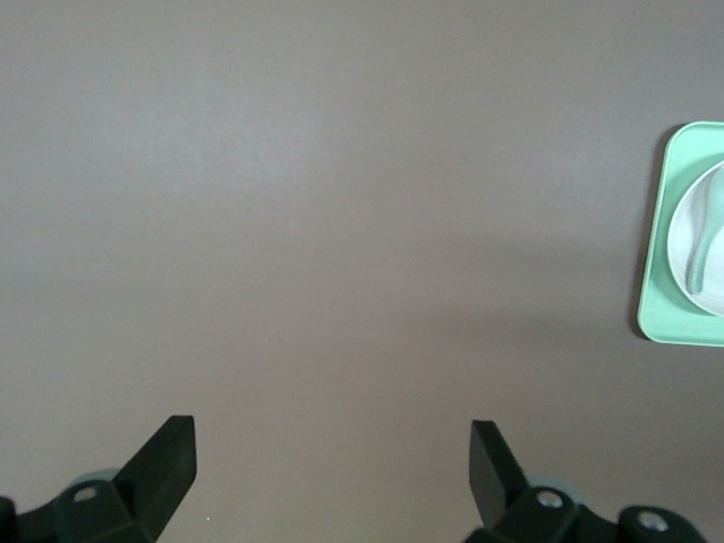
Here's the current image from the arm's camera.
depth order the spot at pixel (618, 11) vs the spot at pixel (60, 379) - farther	the spot at pixel (60, 379)
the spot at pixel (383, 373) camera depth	60 cm
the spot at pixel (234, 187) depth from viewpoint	57 cm
